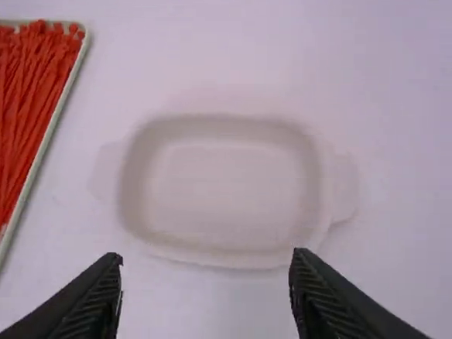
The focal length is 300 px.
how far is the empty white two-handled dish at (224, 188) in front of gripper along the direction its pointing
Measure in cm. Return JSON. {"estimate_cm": 19.2}
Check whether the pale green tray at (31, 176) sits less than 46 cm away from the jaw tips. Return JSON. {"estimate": true}
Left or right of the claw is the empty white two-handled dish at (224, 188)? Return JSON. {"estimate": "right"}
